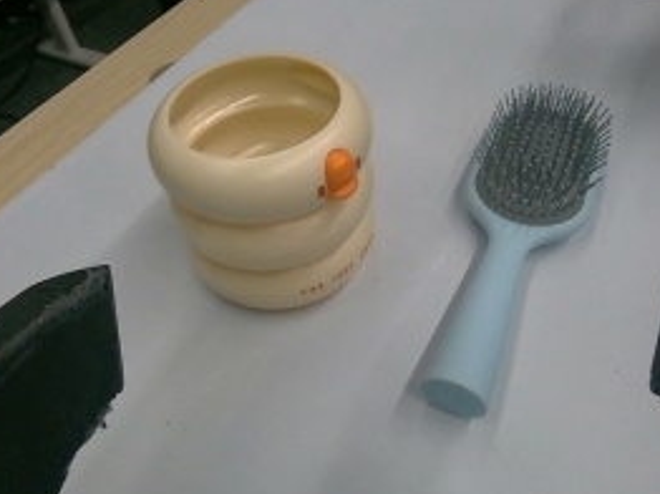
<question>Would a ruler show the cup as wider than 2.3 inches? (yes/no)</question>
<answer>Yes</answer>
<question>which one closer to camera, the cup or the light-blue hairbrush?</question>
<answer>That's the cup.</answer>
